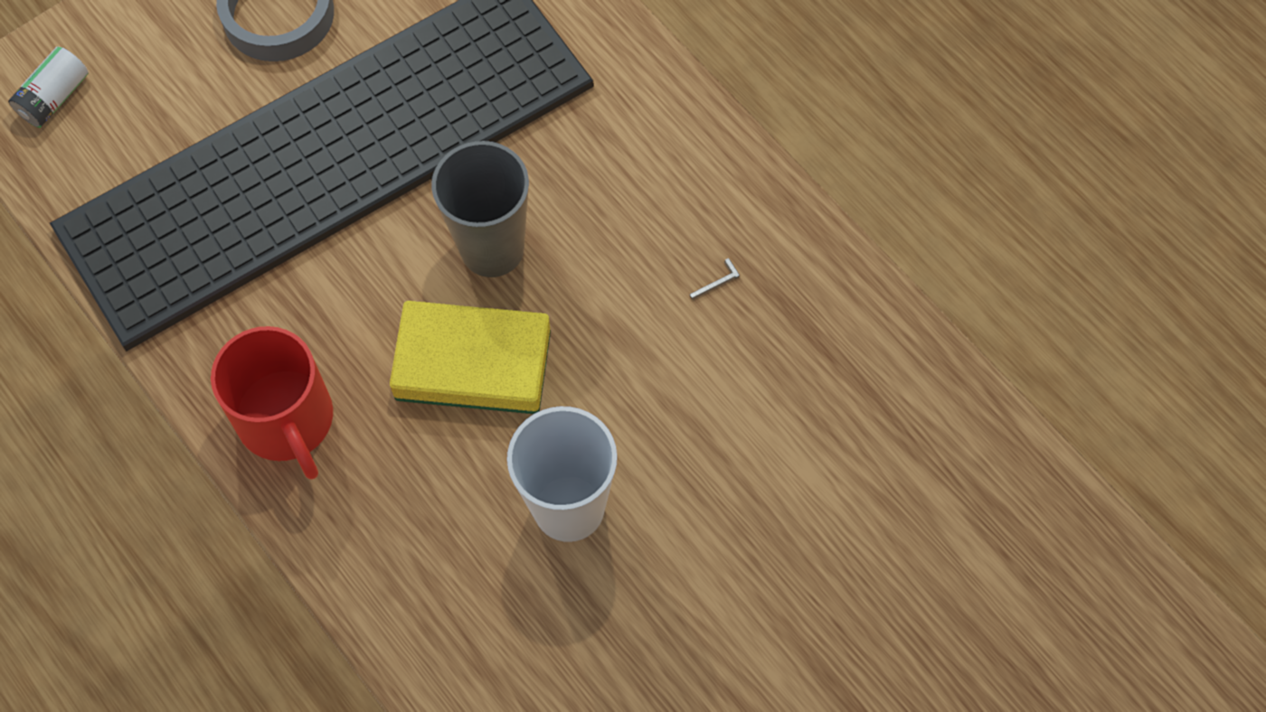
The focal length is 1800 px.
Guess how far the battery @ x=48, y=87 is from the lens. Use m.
Approximately 1.46 m.
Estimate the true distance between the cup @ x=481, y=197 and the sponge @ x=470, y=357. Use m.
Approximately 0.13 m.
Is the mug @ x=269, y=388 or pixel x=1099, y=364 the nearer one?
The mug @ x=269, y=388.
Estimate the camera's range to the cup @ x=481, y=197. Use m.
Approximately 1.41 m.
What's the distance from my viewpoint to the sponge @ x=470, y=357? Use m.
Approximately 1.36 m.
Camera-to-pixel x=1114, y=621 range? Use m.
Approximately 1.31 m.
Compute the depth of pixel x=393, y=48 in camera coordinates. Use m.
Approximately 1.49 m.
